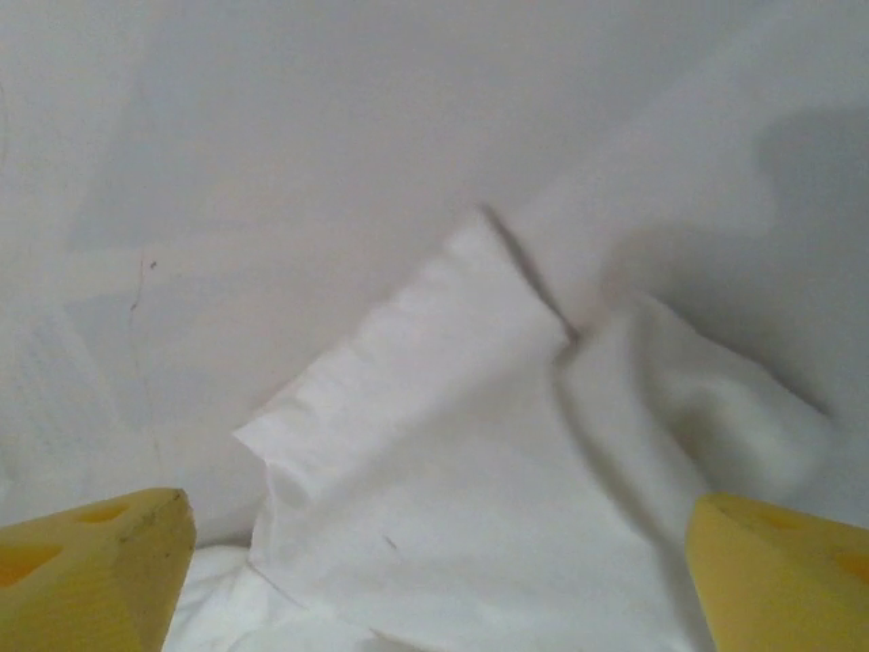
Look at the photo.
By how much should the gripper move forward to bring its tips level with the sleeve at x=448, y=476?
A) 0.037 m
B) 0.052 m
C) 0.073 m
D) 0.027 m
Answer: C
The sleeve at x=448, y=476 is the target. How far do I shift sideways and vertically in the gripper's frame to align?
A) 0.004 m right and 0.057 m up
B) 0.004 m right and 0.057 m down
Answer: B
